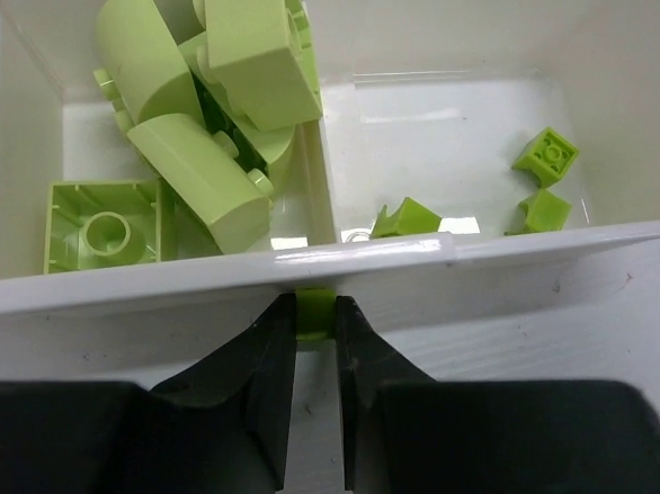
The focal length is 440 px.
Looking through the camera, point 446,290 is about 6.4 in away.
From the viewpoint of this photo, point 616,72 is 6.3 in away.
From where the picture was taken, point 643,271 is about 6.8 in away.
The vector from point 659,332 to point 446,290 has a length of 3.4 in.
